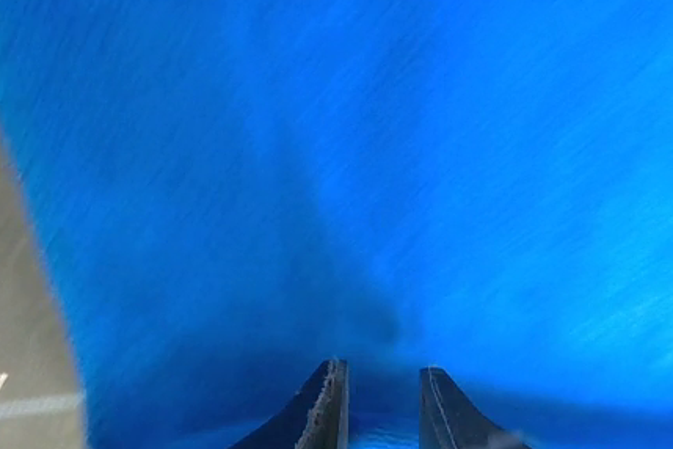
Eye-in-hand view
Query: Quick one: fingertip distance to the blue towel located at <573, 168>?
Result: 68 mm
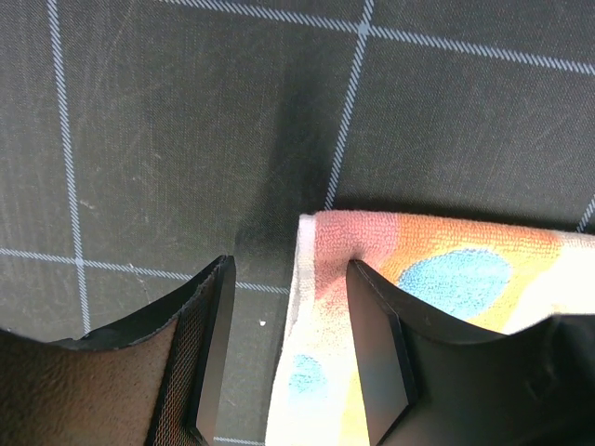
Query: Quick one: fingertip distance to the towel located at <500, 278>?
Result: 89 mm
